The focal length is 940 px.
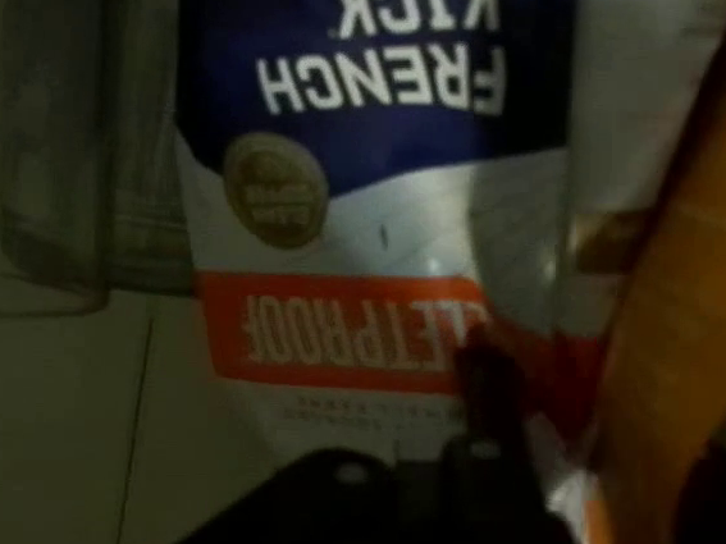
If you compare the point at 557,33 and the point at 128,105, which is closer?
the point at 557,33

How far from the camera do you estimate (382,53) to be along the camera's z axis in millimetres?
146

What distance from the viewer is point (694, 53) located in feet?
0.443

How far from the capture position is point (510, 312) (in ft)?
0.492

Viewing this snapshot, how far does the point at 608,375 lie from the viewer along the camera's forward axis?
0.145 meters

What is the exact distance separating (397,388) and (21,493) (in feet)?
0.841

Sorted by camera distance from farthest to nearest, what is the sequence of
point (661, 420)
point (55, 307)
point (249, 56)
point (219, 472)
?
1. point (219, 472)
2. point (55, 307)
3. point (249, 56)
4. point (661, 420)

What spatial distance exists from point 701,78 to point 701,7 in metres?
0.010

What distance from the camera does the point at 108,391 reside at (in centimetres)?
37.1

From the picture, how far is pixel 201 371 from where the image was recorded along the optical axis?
0.378 meters

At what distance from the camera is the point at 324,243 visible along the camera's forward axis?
157 mm

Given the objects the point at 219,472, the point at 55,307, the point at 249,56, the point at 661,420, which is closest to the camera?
the point at 661,420

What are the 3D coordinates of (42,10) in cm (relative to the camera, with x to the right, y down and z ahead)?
(-6.0, -4.9, 17.7)

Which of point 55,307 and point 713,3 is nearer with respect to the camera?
point 713,3

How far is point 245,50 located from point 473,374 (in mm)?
64

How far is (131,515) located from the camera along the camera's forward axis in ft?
1.232

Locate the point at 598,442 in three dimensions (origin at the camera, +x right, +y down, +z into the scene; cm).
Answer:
(3.4, 2.5, 13.6)

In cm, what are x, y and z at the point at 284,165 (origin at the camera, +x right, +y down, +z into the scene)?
(-1.3, -1.7, 15.5)

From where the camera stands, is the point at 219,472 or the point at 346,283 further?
the point at 219,472

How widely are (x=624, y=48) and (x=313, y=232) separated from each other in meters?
0.056

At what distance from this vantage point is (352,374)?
16.3cm

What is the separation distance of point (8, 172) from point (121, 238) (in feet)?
0.091
